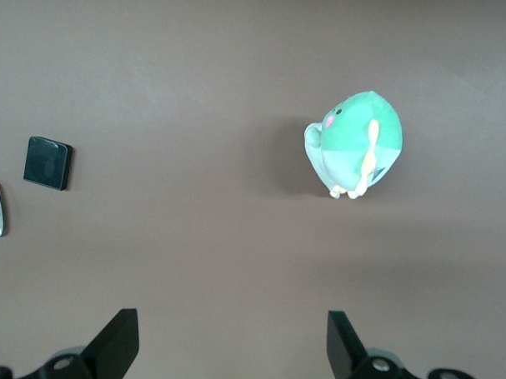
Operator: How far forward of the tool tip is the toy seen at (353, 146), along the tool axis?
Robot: 24.4 centimeters
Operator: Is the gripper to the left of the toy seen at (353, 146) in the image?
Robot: yes
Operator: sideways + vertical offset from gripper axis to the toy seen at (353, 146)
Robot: right by 13.2 centimeters and up by 10.0 centimeters
